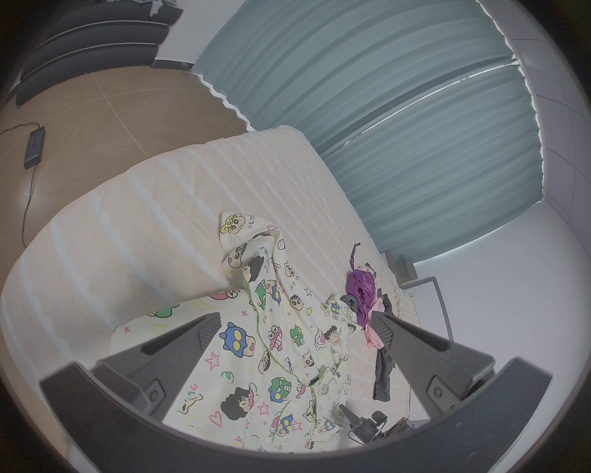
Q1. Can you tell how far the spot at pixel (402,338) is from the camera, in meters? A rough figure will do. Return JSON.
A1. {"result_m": 0.06}

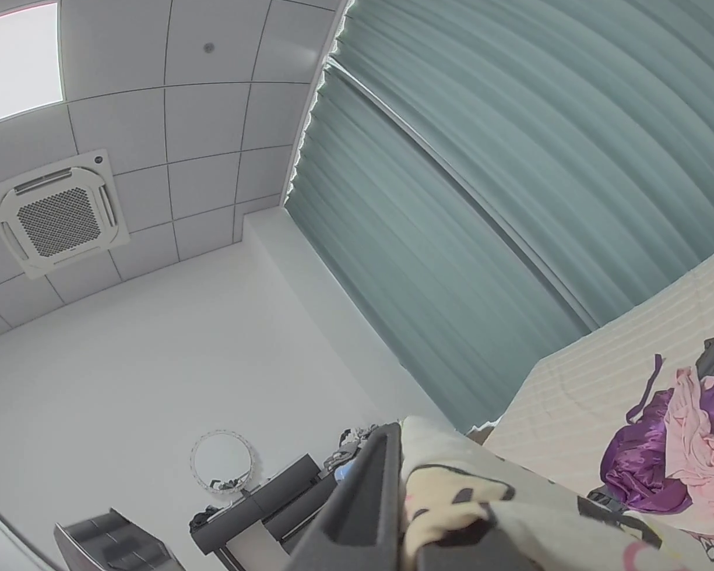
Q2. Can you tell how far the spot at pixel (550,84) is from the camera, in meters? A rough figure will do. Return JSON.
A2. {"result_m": 1.04}

